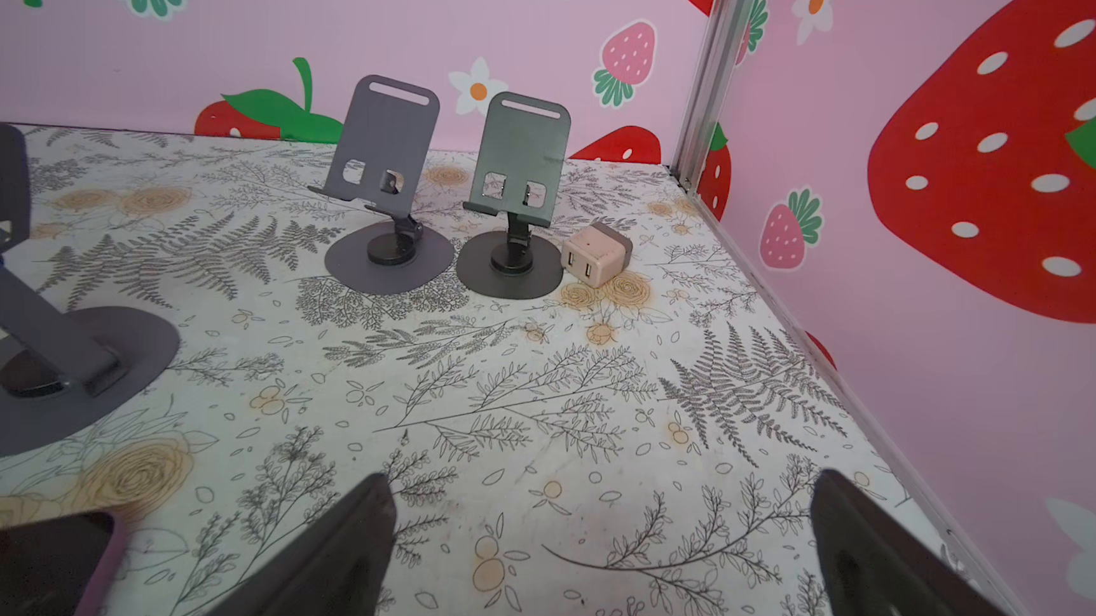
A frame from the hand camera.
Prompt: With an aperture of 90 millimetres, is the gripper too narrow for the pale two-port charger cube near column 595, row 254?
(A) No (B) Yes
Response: (A)

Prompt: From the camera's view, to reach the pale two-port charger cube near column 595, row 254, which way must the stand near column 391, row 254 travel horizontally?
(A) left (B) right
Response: (B)

